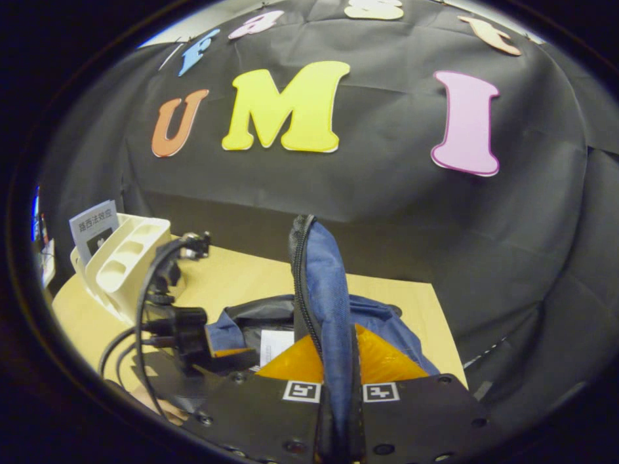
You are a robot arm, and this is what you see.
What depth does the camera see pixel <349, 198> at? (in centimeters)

The camera is 48.6 centimeters from pixel <349, 198>.

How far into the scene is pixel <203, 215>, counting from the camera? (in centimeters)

Maybe 67.2 centimeters.

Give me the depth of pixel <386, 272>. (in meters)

0.546 meters from the camera.

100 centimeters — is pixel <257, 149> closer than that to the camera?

Yes

